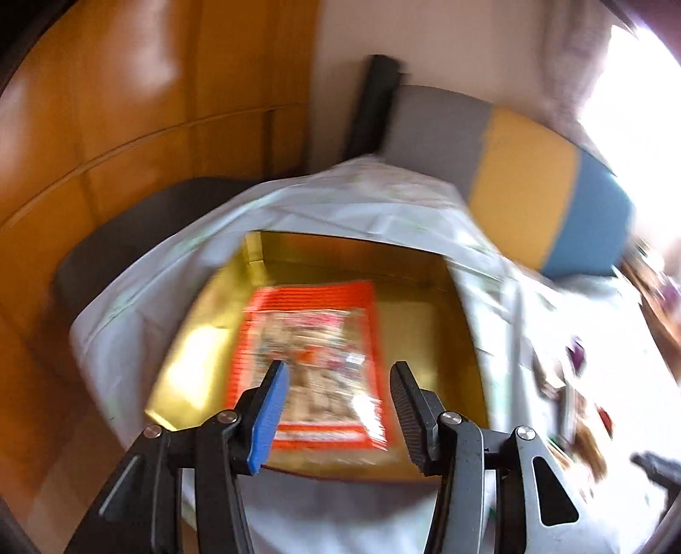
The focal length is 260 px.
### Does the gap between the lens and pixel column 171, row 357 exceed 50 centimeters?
no

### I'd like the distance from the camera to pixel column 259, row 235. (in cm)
34.3 centimeters

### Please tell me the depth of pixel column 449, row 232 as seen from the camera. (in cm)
50.5 centimeters

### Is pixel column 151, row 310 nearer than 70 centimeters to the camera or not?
yes

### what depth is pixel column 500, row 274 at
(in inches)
15.6 inches

